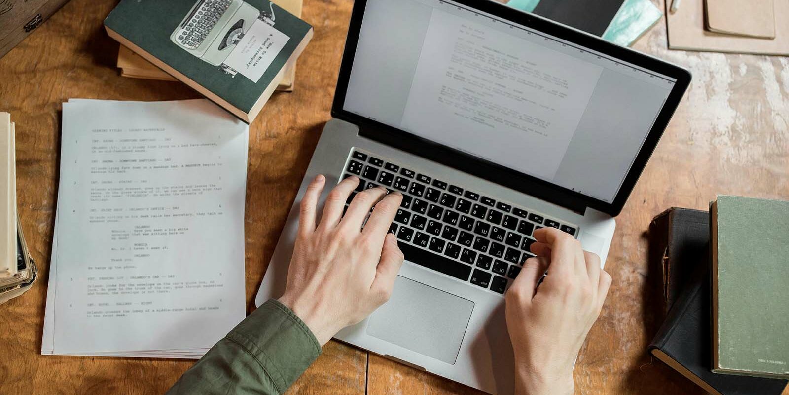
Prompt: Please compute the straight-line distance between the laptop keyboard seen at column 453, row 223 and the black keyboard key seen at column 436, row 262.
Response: Approx. 0.049 metres.

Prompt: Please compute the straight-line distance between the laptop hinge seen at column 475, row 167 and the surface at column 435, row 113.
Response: Approx. 0.081 metres.

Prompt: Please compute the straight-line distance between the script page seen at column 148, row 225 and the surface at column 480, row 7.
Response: Approx. 0.460 metres.

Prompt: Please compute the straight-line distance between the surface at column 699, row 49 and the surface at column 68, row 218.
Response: Approx. 0.807 metres.

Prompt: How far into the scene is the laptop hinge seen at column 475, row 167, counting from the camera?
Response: Approx. 0.950 metres.

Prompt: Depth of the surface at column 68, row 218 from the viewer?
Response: Approx. 0.960 metres.

